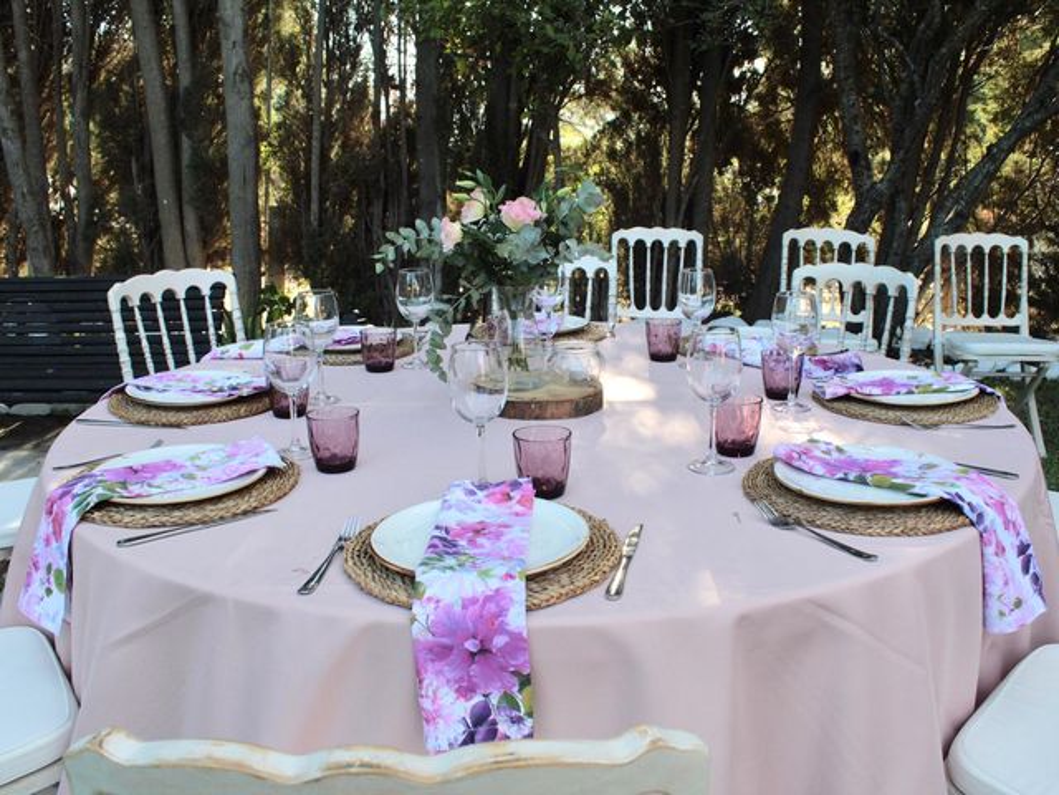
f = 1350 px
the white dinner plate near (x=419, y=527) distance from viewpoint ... 1.744 meters.
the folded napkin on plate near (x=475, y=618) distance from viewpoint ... 1.531 meters.
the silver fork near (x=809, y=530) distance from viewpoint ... 1.764 meters.
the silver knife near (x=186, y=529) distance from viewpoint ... 1.788 meters.
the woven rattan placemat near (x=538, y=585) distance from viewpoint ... 1.608 meters.
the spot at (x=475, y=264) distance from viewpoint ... 2.406 meters.
